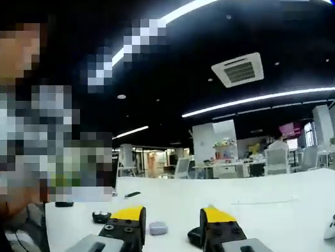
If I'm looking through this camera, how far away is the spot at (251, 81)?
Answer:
Around 2.37 m.
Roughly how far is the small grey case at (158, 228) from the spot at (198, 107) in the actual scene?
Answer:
Around 4.02 m.
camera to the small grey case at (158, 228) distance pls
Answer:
Around 0.26 m.
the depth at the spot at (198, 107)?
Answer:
Around 4.07 m.
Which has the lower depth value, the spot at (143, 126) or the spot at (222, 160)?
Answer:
The spot at (222, 160).
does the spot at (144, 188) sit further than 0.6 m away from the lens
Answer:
Yep.
